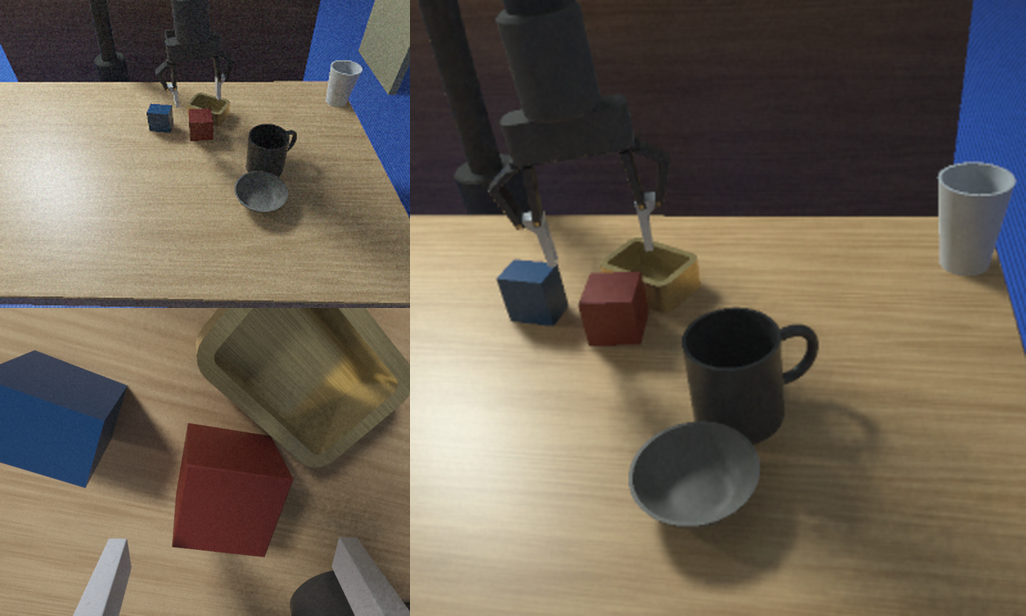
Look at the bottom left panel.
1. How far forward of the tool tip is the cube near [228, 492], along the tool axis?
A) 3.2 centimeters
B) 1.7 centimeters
A)
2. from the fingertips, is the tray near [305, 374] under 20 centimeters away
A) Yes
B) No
A)
